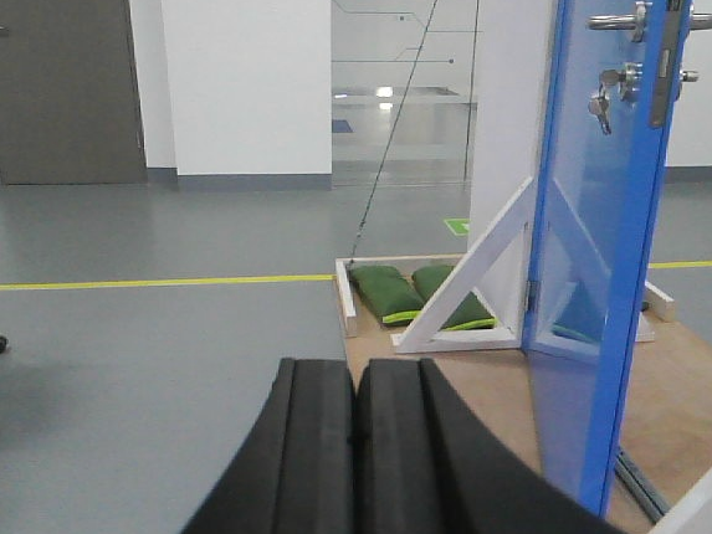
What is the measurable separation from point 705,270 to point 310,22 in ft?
8.260

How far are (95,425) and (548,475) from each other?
1.164 meters

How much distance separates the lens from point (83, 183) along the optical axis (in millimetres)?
4107

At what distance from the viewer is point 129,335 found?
2154 mm

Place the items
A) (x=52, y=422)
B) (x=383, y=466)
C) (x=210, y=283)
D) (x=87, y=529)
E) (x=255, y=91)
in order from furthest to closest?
(x=255, y=91) → (x=210, y=283) → (x=52, y=422) → (x=87, y=529) → (x=383, y=466)

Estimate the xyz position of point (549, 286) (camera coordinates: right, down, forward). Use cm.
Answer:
(48.7, 4.8, 156.0)

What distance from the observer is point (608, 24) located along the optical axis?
0.873 metres

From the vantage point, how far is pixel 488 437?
97 millimetres

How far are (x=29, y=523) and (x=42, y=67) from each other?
3295mm

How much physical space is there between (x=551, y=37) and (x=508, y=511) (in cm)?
181.7

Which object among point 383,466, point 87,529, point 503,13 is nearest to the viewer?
point 383,466

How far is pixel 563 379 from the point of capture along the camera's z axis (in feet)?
4.133

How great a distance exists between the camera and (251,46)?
12.052 feet

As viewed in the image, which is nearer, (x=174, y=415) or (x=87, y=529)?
(x=87, y=529)

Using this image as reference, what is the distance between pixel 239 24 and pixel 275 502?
12.811 ft

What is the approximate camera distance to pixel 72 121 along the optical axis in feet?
12.997

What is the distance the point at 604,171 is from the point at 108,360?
1.641 m

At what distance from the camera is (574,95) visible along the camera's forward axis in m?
1.170

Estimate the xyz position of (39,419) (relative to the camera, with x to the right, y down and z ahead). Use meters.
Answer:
(-0.861, 0.413, 1.715)

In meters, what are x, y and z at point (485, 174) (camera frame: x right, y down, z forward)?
(0.478, -0.343, 2.275)

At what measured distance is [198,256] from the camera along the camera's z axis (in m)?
2.866

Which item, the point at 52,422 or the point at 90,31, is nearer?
the point at 52,422

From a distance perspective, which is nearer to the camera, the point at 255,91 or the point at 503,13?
the point at 503,13
